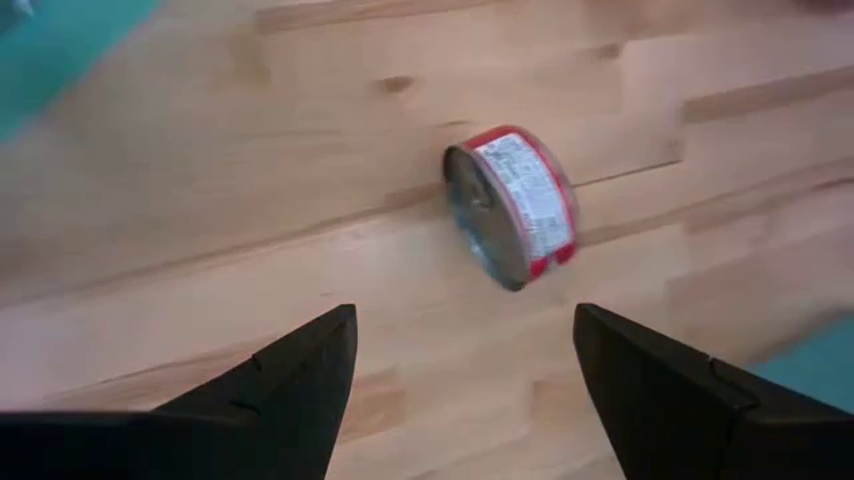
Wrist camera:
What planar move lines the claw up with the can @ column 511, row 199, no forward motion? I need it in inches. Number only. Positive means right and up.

1.0, 0.3

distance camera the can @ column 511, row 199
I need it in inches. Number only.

7.6

